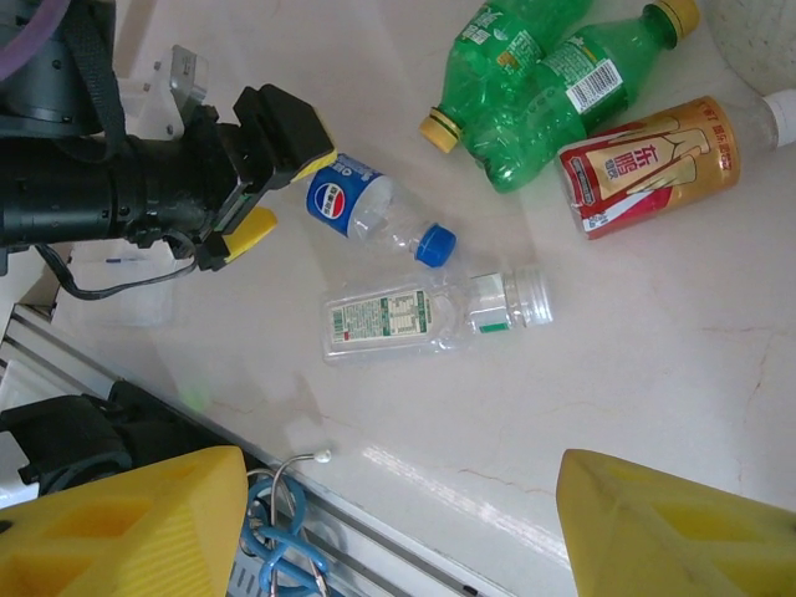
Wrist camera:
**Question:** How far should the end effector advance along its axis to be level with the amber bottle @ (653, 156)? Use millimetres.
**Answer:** 220 millimetres

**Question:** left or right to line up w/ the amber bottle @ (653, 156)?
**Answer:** Right

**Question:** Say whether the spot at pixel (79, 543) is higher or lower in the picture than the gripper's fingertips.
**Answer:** Lower

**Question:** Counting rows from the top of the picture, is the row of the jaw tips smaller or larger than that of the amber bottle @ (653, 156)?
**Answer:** Larger

